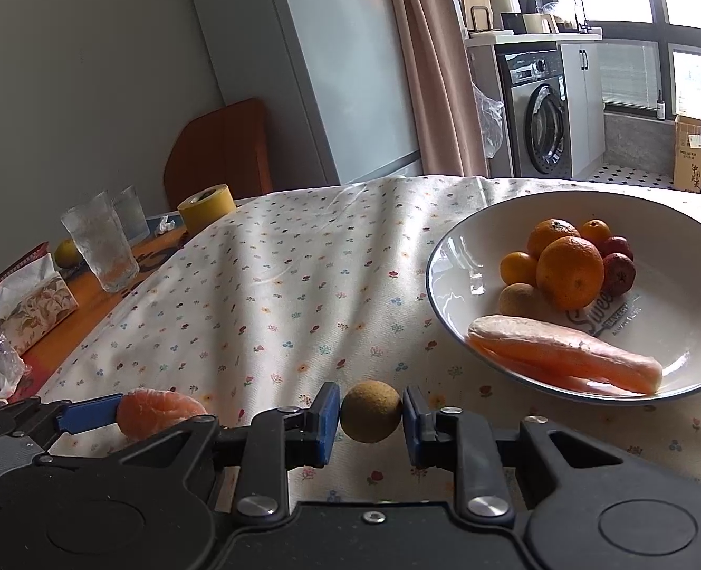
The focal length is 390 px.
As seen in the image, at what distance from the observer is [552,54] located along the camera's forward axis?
58.27 inches

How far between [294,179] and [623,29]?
236.3 cm

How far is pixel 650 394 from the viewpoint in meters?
0.119

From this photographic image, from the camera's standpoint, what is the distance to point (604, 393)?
132mm

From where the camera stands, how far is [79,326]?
0.409 metres

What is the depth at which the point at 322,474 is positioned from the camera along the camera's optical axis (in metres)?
0.173

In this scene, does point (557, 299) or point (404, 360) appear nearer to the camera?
point (557, 299)

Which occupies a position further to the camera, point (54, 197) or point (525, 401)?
point (54, 197)

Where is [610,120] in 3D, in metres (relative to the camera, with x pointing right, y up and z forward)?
(1.684, 1.104, 2.003)

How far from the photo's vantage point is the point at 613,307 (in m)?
0.201

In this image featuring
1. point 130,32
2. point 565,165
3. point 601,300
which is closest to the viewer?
point 601,300

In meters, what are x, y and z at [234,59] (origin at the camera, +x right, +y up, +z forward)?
(-0.370, 0.706, 1.050)

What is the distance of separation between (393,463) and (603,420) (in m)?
0.103

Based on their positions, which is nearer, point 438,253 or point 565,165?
point 438,253

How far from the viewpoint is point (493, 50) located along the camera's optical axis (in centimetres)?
123.8

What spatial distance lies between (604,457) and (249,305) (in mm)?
272

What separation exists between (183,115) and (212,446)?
137.2 cm

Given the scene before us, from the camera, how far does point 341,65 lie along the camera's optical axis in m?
0.915

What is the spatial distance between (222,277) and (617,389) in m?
0.346

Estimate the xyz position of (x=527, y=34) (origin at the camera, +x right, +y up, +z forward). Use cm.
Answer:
(79.0, 116.4, 140.0)

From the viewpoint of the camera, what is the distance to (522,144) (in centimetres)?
149.0

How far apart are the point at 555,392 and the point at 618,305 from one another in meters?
0.113

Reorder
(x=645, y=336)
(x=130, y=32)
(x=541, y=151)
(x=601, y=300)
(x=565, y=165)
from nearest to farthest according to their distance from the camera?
(x=645, y=336), (x=601, y=300), (x=130, y=32), (x=541, y=151), (x=565, y=165)
